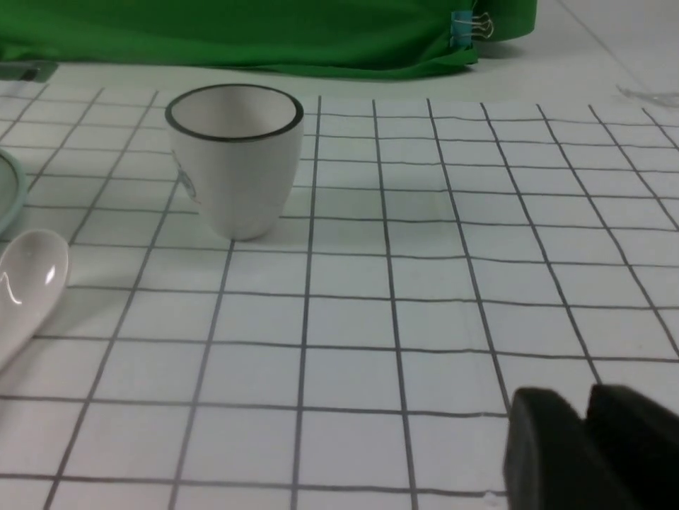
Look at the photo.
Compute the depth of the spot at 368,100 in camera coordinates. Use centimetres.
57.1 cm.
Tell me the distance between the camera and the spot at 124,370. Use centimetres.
30.5 cm.
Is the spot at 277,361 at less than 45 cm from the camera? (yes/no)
Yes.
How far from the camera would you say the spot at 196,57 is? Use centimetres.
61.6 cm.
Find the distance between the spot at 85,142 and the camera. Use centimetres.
48.6 cm.
